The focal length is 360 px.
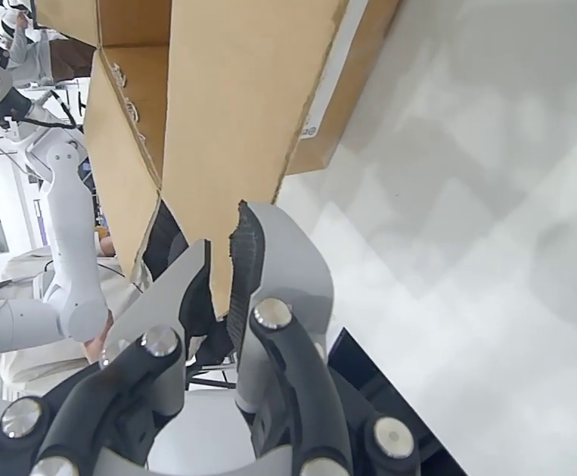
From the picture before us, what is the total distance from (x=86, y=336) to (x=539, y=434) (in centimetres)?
66.0

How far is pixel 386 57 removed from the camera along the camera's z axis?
0.903 ft

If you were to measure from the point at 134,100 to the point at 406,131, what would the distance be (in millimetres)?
269

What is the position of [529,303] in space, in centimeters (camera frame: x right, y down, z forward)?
(13.5, 3.7, 23.2)

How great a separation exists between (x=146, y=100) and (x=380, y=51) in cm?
23.7

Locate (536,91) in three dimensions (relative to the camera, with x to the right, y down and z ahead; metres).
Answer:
(0.125, -0.074, 0.205)

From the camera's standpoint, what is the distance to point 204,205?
0.695ft

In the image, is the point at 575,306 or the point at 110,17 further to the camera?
the point at 110,17

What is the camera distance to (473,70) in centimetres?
22.8

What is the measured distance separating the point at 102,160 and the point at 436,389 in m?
0.41

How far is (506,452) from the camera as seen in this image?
10.18 inches

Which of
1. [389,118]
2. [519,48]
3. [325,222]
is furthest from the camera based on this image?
[325,222]

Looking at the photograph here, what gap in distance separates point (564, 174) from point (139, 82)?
1.257ft

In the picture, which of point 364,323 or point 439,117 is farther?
point 364,323

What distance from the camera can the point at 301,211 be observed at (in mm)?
410

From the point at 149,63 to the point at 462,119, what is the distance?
0.36m

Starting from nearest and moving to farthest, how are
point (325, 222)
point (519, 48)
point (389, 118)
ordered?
point (519, 48) → point (389, 118) → point (325, 222)

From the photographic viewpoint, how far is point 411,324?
31.0 centimetres

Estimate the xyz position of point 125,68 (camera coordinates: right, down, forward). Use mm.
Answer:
(-193, -202, 394)

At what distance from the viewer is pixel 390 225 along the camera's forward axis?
0.31 m

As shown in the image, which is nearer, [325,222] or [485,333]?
[485,333]

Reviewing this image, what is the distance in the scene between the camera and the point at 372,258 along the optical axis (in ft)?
1.09

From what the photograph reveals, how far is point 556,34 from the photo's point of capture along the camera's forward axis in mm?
190
